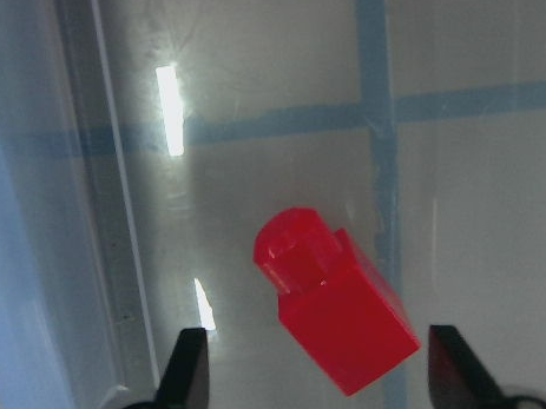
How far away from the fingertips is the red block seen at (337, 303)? I'd put it at 19mm.
